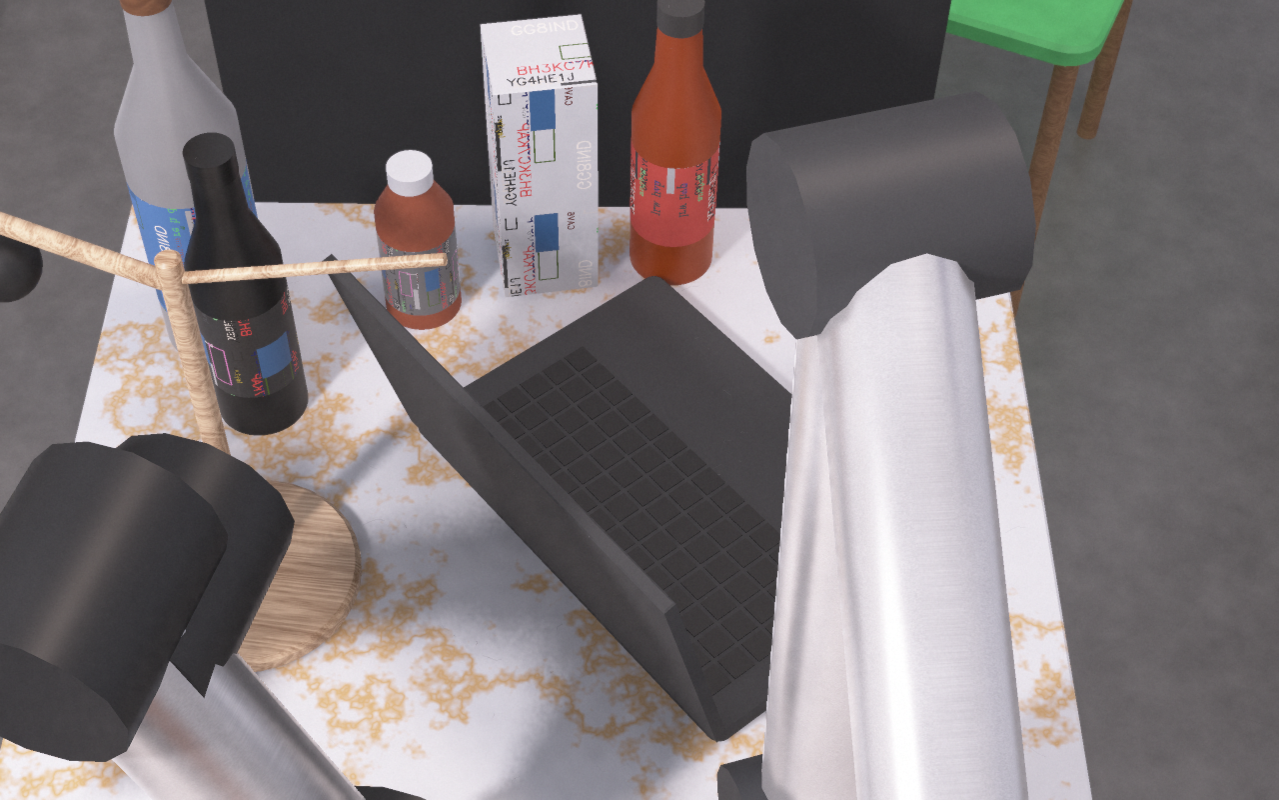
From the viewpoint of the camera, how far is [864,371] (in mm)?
632

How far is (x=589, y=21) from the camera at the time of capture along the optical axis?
1692 millimetres

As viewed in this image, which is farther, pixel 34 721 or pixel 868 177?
pixel 34 721

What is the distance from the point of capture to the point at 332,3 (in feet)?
5.504

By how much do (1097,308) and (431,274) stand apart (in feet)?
4.673

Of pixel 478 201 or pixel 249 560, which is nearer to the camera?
pixel 249 560

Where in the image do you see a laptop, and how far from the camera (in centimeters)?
(639, 467), 123.5 centimeters

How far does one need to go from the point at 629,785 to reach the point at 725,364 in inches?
12.53

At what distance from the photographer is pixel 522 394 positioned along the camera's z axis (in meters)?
1.271

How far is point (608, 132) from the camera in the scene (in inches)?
70.71

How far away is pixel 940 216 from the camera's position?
2.084 ft

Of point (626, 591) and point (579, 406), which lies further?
point (579, 406)

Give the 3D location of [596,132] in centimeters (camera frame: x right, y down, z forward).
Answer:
(-2.8, -17.4, 123.5)

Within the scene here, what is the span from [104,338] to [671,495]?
0.416m

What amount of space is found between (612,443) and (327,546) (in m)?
0.197

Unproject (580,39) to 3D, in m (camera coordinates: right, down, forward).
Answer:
(-0.039, -0.234, 1.230)

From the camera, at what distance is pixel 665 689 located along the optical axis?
1139 mm

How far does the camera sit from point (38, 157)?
2.646m
